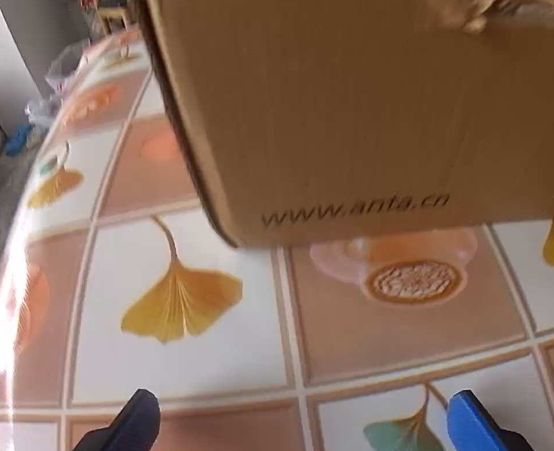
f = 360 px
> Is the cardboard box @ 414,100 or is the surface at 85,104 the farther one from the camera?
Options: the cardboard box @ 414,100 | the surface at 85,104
the surface at 85,104
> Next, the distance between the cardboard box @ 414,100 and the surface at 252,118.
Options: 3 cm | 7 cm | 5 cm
5 cm
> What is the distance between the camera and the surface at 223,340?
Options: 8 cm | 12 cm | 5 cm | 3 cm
12 cm
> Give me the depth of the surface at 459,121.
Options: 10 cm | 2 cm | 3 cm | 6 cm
10 cm
